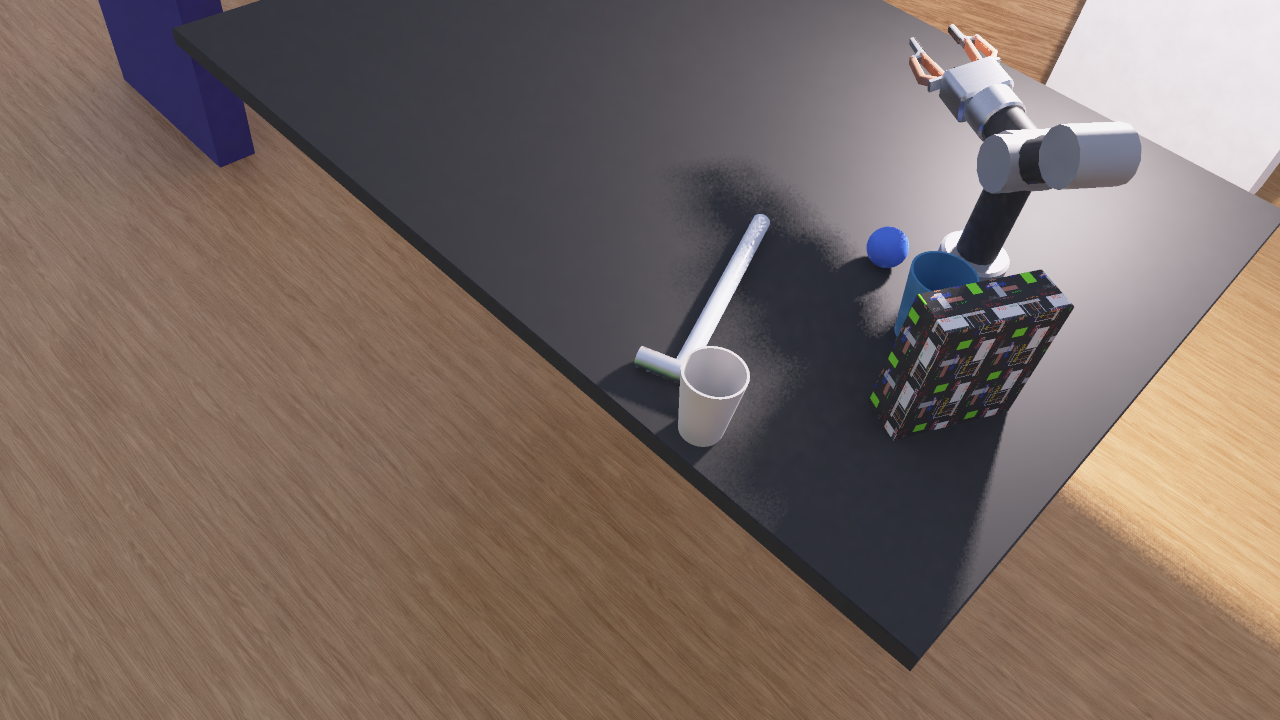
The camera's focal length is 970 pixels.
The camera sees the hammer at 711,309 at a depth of 4.0 feet.
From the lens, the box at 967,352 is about 3.4 feet away.
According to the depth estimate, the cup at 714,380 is 3.6 feet from the camera.
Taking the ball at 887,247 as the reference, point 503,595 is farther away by 2.0 feet.
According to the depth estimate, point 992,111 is 4.1 feet from the camera.
